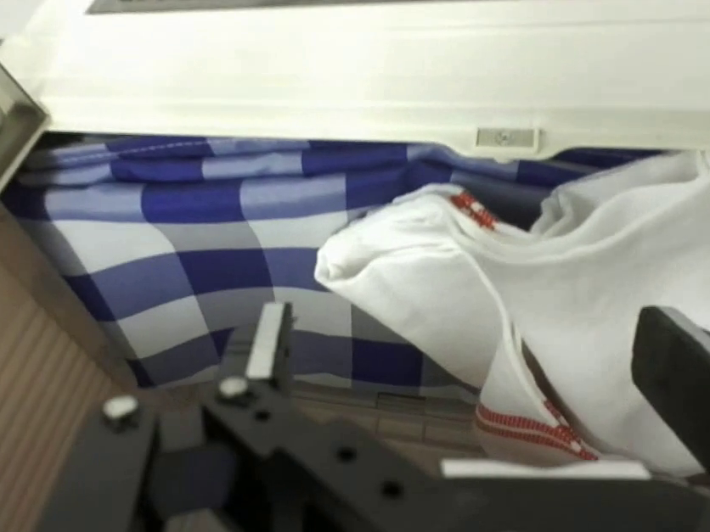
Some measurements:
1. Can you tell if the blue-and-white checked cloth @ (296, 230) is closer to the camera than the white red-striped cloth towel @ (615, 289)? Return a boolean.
false
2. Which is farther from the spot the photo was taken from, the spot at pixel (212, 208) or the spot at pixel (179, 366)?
the spot at pixel (179, 366)
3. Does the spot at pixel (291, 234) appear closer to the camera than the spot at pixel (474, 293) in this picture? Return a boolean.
false
